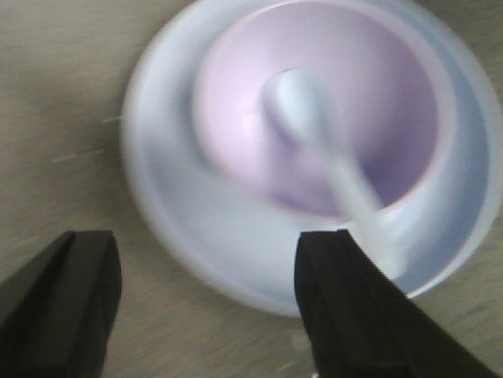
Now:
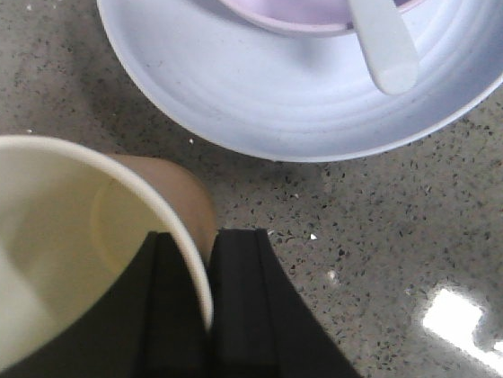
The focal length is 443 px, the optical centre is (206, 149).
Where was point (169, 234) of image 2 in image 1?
on the gripper
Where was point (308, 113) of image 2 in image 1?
hidden
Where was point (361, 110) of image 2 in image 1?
hidden
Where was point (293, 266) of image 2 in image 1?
out of view
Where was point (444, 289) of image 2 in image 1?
out of view
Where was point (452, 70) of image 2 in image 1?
[431, 242]
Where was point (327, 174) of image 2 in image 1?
hidden
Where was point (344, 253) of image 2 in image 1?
out of view
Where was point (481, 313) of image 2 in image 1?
out of view
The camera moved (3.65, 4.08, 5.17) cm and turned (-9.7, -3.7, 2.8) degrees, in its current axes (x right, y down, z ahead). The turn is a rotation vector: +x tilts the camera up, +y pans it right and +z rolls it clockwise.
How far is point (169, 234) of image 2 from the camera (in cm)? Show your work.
Match in image 1: it moves with the camera, so can't triangulate
Depth by eye ≈ 10.9 cm
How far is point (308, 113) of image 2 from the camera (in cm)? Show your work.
Match in image 1: hidden, so can't triangulate
Depth by eye ≈ 23.1 cm
